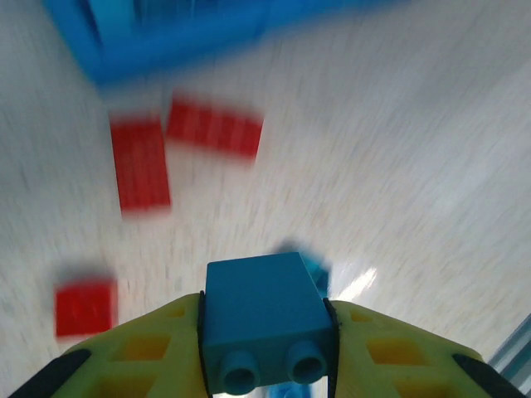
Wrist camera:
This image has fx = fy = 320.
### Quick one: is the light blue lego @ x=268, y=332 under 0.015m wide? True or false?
False

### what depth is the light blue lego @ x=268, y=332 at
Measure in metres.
0.074m

